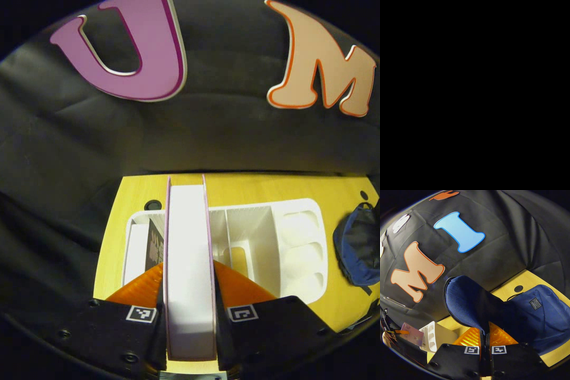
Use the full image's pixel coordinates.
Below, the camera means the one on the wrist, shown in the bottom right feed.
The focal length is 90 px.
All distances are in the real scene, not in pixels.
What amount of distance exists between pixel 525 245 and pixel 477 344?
0.537m

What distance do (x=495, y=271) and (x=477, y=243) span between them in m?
0.200

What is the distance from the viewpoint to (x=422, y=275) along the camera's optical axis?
0.431 meters

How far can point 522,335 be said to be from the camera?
0.183m

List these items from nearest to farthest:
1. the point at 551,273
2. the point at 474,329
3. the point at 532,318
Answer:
the point at 474,329
the point at 532,318
the point at 551,273

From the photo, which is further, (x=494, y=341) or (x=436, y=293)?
(x=436, y=293)

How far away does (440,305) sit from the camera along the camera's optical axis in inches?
22.47

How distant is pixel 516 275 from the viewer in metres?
0.505

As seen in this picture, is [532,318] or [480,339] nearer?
[480,339]

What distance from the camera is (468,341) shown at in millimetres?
79

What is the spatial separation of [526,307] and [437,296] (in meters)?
0.510

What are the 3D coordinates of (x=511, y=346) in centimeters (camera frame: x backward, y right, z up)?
(-5.8, 3.4, -7.0)

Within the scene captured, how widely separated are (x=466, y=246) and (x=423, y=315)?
718 mm

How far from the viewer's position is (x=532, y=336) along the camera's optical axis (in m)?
0.164

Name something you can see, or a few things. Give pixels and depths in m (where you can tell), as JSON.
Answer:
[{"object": "blue schoolbag", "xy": [543, 314], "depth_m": 0.195}, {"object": "pink book", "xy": [413, 334]}, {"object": "bookshelf", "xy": [434, 336], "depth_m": 0.334}]

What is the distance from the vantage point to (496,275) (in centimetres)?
47.8

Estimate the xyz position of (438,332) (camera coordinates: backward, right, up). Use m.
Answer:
(-0.372, -0.218, -0.296)

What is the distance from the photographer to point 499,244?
38.0 cm
